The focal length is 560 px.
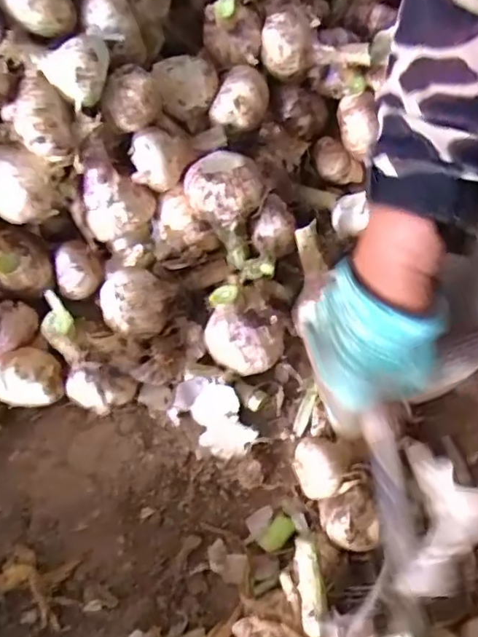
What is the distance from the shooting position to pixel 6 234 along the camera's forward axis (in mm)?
447

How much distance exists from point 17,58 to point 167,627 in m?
0.398

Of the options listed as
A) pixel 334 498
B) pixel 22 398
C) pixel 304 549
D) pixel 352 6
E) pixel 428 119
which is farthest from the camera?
pixel 352 6

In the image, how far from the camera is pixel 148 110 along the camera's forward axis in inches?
16.17

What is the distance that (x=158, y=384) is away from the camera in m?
0.444

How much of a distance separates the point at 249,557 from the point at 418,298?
23.9 centimetres

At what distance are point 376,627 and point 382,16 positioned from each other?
1.599 ft

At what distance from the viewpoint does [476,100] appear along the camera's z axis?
28.1 cm

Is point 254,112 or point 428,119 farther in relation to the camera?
point 254,112

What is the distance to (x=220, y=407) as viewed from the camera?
432mm

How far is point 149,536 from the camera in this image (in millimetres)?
419

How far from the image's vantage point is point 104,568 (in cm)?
40.6

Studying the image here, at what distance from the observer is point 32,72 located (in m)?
0.393

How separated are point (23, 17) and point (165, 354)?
0.822 feet

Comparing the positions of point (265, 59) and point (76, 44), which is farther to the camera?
point (265, 59)

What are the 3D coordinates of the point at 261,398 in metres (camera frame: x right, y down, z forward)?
(0.019, 0.062, 0.435)

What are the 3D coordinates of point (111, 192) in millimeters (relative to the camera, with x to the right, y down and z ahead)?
(-94, -94, 425)

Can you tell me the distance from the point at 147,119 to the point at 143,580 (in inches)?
13.06

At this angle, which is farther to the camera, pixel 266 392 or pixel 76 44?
pixel 266 392

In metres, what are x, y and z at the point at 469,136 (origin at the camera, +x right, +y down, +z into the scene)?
(0.124, -0.098, 0.287)

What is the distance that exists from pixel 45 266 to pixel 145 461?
176 mm

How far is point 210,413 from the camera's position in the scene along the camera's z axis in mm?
434

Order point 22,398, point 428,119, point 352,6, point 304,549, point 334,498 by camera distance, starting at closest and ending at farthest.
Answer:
point 428,119, point 304,549, point 334,498, point 22,398, point 352,6
